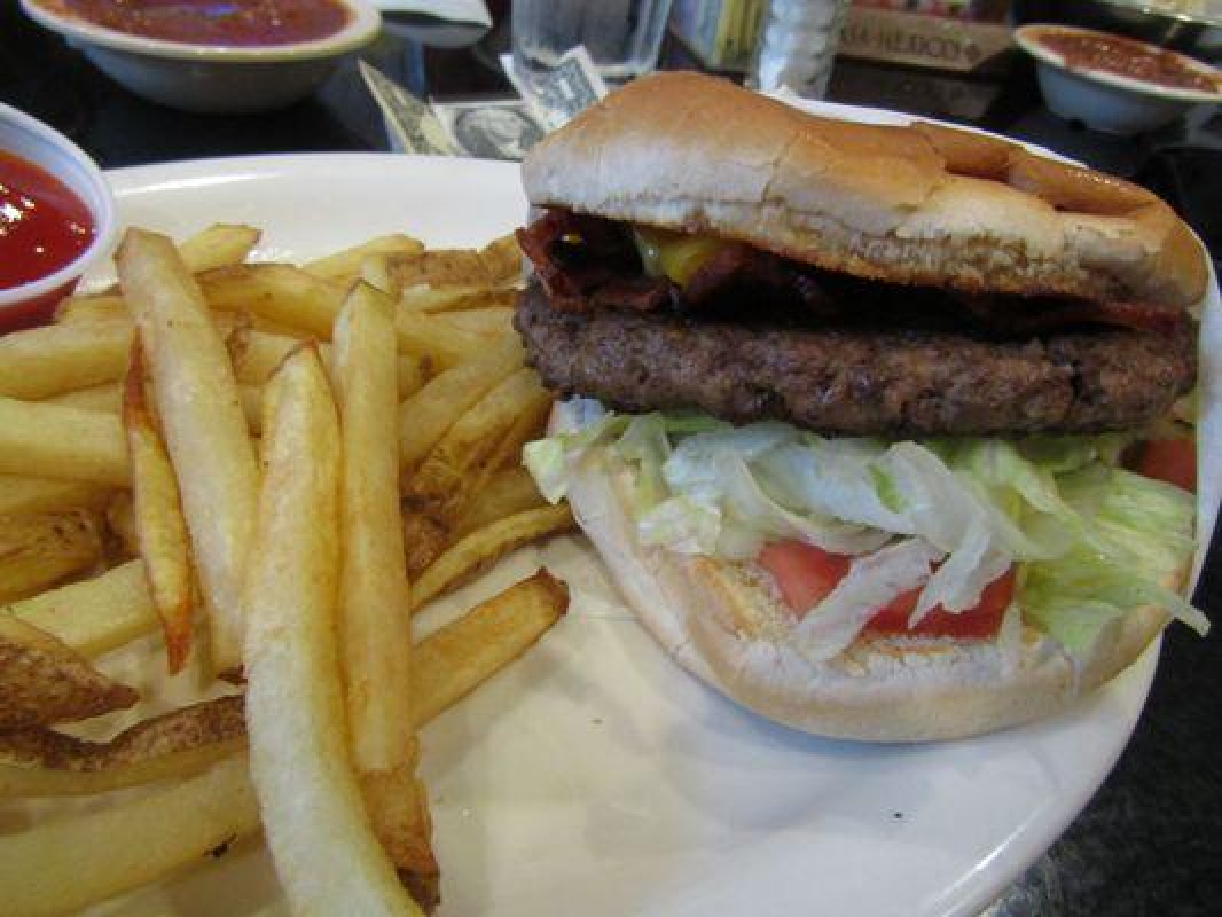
**Question:** How far does the toasted bun at (863, 193) extend at its longest? Measure in centimeters.
**Answer:** 11.7

**Question:** Longest side of the beef patty — how long? Measure in centimeters.
**Answer:** 11.8

**Question:** Report the depth value at the bottom bun at (856, 679). Measure in centimeters.
**Answer:** 28.5

